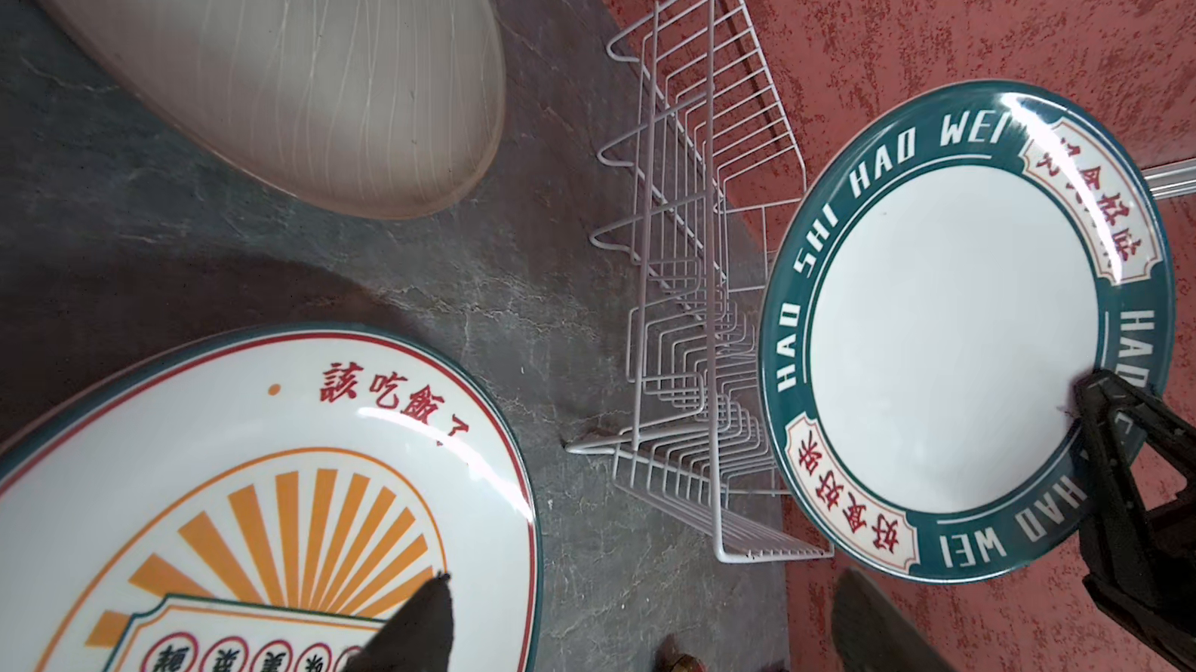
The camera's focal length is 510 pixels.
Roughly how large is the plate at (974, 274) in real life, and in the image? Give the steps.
True span ≈ 18.0 cm
Opposite edges: (834, 541), (1090, 117)
Apparent span = sqrt((1090 - 834)^2 + (541 - 117)^2) = 495 px
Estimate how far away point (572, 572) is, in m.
0.326
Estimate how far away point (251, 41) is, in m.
0.191
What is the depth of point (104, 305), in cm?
15.2
